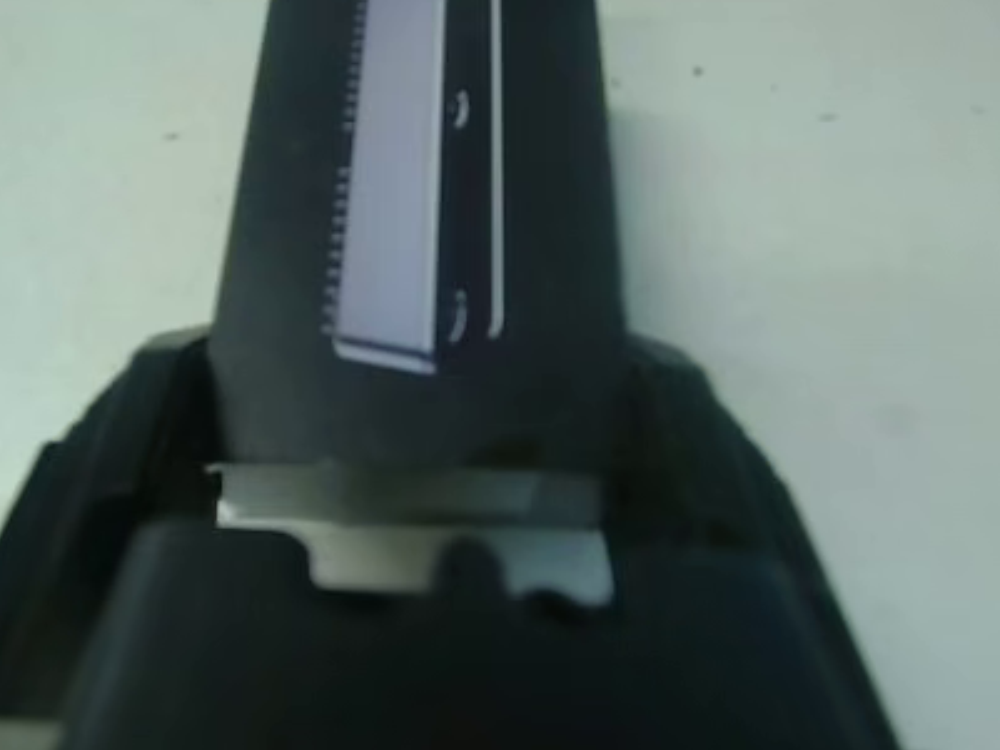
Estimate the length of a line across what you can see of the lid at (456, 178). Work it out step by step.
Actual size ≈ 5.4 cm
Edge pixels: (243, 174), (609, 181)
Size in pixels = √((609 − 243)² + (181 − 174)²) = 366 px
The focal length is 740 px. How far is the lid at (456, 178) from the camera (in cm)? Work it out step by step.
Distance = focal length × actual size ÷ size in pixels = 740 × 5.4 ÷ 366 = 10.9 cm
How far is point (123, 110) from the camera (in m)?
0.169
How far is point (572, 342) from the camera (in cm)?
9.8
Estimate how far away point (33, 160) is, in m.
0.164
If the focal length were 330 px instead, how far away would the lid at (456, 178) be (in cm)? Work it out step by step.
Distance = focal length × actual size ÷ size in pixels = 330 × 5.4 ÷ 366 = 4.9 cm
